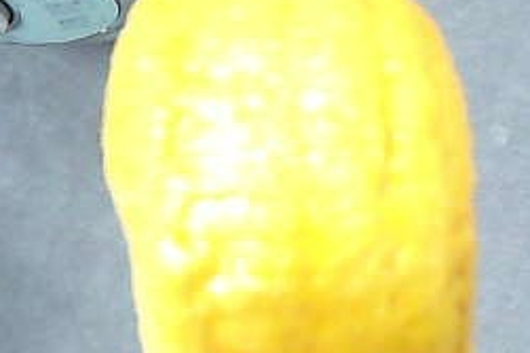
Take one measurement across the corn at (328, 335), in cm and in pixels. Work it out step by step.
Actual size ~ 3.6 cm
Edges: (142, 341), (471, 331)
Size in pixels = sqrt((471 - 142)**2 + (341 - 331)**2) = 329 px
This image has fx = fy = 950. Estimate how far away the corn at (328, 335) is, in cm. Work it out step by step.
Distance = focal length * actual size / size in pixels = 950 * 3.6 / 329 = 10.4 cm
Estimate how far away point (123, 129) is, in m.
0.10
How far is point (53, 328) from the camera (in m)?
0.42
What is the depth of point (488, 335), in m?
0.39
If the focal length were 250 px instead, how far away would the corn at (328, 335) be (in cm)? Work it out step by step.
Distance = focal length * actual size / size in pixels = 250 * 3.6 / 329 = 2.7 cm
